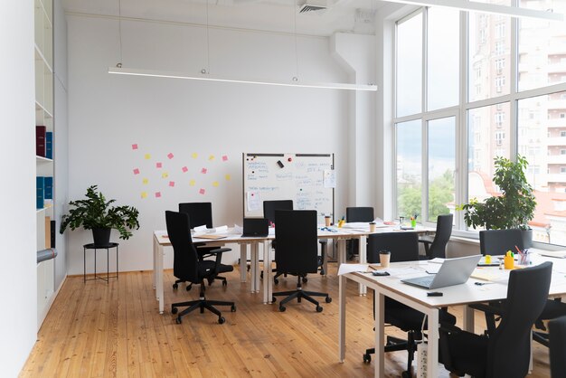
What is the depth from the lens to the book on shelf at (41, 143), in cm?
461.3
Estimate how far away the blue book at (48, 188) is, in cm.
515.6
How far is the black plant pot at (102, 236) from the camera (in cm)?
630.5
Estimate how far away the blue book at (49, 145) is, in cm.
502.3
